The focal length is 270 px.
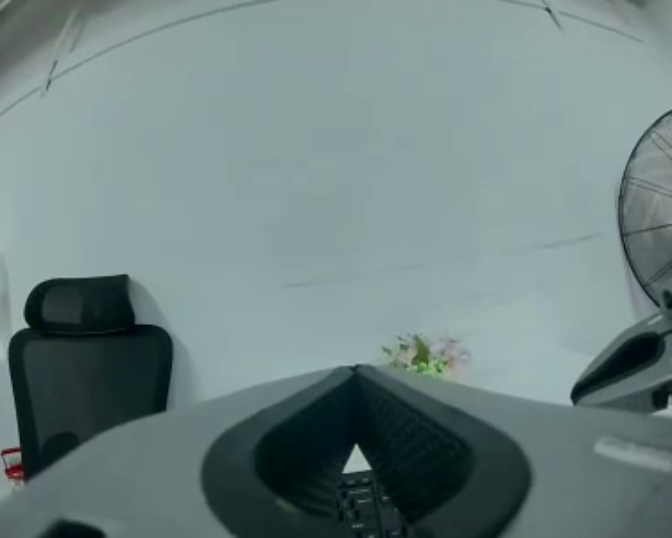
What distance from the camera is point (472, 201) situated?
26.82 inches

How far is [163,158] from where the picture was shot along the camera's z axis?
27.75 inches

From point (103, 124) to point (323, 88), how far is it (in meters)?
0.82

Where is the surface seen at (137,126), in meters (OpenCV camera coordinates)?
(-0.675, -0.462, 0.713)

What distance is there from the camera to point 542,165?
0.68m

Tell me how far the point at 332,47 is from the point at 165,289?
91.0cm

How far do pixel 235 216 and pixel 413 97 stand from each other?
627 millimetres

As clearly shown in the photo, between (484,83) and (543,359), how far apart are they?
34.86 inches

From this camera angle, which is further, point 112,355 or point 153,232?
point 153,232

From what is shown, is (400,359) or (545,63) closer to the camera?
(400,359)

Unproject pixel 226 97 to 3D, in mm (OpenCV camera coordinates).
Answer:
(-346, -527, 710)

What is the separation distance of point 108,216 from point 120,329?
0.37 metres

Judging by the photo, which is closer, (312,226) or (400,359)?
(400,359)

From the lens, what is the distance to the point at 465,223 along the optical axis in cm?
67.9

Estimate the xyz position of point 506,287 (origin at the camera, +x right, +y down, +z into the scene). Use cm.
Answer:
(46.4, 6.0, 66.9)

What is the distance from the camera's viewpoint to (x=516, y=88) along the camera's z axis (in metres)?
0.69

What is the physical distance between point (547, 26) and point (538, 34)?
0.417ft

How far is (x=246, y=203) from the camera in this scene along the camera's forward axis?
2.273ft

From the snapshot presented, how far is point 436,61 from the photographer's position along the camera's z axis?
0.70 m

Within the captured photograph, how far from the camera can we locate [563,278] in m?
0.67

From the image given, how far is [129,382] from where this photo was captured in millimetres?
574
